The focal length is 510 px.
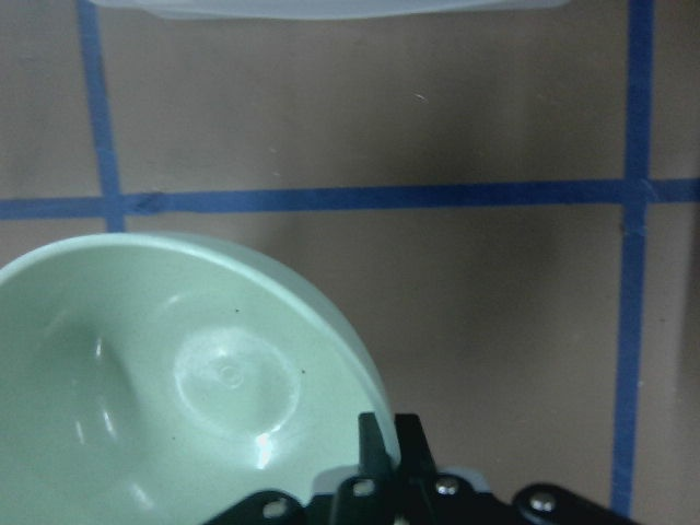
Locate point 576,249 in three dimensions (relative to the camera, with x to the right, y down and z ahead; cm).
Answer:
(9.6, -0.4, 22.0)

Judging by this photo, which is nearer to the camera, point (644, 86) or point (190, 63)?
point (644, 86)

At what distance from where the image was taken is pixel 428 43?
21.3cm

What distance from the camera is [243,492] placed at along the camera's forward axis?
0.20 meters

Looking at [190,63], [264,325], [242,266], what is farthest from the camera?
[190,63]

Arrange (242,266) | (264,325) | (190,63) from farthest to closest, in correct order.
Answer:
(190,63)
(264,325)
(242,266)

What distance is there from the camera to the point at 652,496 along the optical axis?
234 mm

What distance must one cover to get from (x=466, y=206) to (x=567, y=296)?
2.37 inches

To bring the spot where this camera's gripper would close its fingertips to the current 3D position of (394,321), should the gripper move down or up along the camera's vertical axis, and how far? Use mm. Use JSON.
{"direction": "up", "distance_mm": 31}

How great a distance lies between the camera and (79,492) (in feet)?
0.59

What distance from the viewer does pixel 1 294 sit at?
16.0 centimetres

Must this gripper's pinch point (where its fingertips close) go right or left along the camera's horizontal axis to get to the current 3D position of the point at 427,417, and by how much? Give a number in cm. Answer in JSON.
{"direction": "right", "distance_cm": 2.3}

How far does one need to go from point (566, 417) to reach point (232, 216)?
7.11 inches

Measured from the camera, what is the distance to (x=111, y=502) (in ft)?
0.61

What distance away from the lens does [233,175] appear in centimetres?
23.3

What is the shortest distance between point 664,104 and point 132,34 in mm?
231

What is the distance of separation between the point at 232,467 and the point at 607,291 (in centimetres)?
17.6

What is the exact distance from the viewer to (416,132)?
220 mm

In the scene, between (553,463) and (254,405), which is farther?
(553,463)

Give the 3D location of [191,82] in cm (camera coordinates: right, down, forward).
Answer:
(-7.4, -8.0, 22.8)

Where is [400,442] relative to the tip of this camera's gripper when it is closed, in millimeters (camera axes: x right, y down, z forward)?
(1, -10, -20)

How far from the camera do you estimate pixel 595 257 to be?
22.0 cm

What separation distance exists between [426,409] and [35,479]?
15.9 cm

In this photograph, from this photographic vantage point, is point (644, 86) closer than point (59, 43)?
Yes

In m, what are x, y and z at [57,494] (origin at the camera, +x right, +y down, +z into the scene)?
(-0.104, 0.082, 0.174)

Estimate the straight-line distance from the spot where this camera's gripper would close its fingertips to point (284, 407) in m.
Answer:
0.06

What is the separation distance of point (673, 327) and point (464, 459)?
4.40 inches
